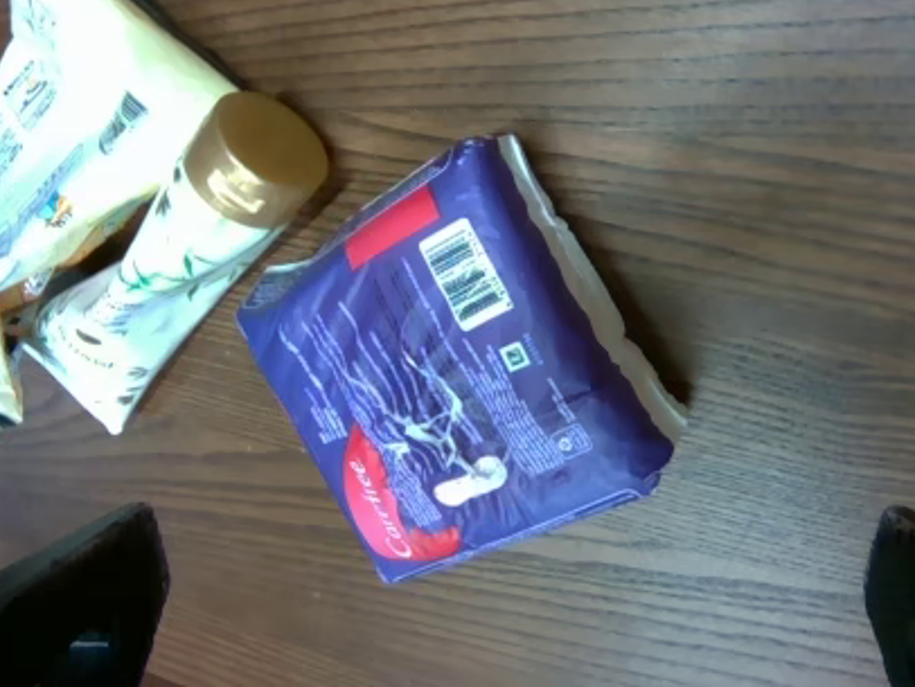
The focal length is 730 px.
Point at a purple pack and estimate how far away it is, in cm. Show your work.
Position in the image: (481, 406)
Opposite edges: (359, 212), (551, 525)
Apparent size = √((551 - 359)² + (525 - 212)²) = 367 px
Actual size ≈ 12.4 cm
Depth = focal length × actual size / apparent size = 730 × 12.4 / 367 = 24.7 cm
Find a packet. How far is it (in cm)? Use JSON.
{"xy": [100, 93], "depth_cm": 29.7}
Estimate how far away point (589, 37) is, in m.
0.26
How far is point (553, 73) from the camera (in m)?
0.26
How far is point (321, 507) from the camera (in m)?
0.36
